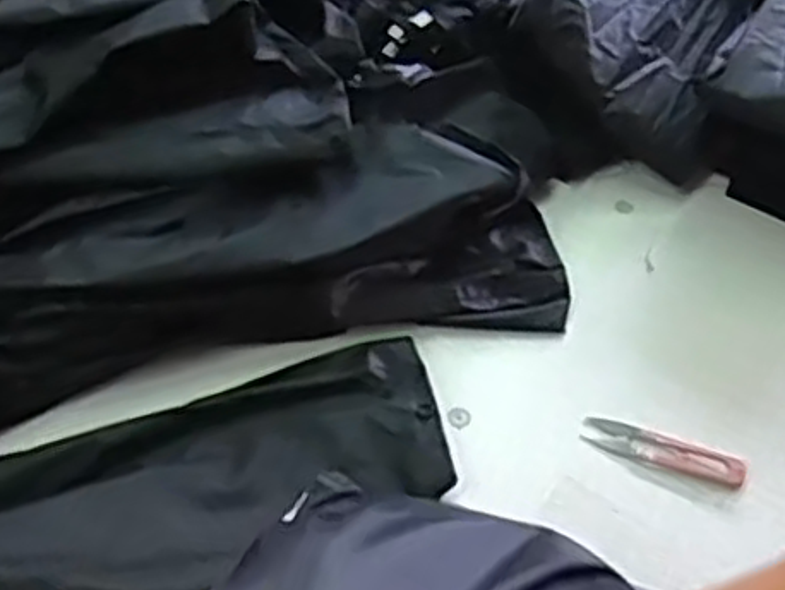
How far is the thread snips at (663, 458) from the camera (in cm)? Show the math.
Opposite edges: (581, 427), (747, 477)
Physical size ≈ 11.0 cm
Size in pixels = sqrt((747 - 581)^2 + (477 - 427)^2) = 173 px
Focal length ≈ 1020 px
Depth = focal length * physical size / size in pixels = 1020 * 11.0 / 173 = 64.9 cm
